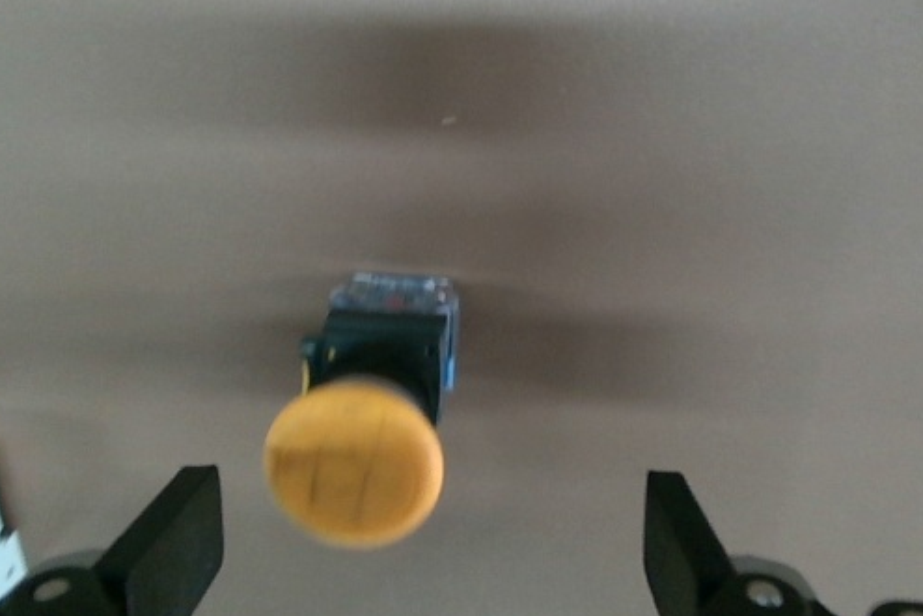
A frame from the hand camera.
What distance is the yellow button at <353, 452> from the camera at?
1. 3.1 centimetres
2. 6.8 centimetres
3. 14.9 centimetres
3.

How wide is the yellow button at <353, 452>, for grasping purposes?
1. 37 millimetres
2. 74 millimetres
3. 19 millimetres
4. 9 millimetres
1.

